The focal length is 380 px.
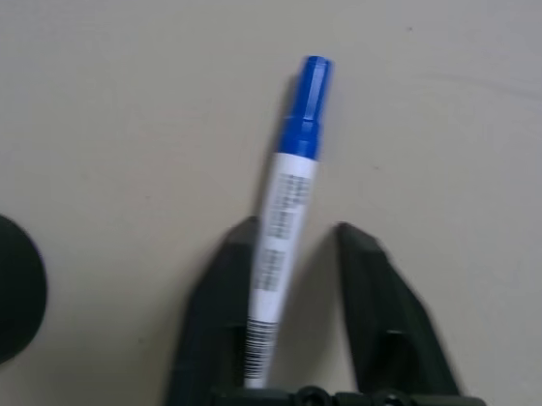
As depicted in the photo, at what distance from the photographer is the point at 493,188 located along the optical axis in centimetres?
12.1

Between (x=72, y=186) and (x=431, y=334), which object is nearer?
(x=431, y=334)

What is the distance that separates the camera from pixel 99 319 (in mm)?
140

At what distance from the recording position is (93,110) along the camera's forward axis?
142mm

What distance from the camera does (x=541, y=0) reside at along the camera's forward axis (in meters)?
0.121

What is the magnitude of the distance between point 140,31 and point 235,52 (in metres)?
0.037

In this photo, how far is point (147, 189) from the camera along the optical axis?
0.138m

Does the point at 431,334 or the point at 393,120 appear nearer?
the point at 431,334

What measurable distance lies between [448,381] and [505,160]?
0.081 m

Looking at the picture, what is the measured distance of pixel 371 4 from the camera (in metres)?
0.128

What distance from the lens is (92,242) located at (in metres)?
0.141

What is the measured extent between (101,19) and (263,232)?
3.97 inches

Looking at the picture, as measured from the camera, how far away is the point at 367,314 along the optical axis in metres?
0.083

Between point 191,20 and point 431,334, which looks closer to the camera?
point 431,334

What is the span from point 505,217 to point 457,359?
48 millimetres

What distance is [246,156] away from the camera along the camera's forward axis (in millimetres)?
133

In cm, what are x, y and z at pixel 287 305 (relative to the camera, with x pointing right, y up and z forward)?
(0.6, -3.6, 13.0)

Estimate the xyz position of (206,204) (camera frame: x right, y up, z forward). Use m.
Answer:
(-0.023, -0.001, 0.134)

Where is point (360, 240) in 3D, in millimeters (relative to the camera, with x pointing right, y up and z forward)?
(25, -10, 106)

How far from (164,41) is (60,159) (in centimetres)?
6.0

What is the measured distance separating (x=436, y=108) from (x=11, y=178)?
0.521ft
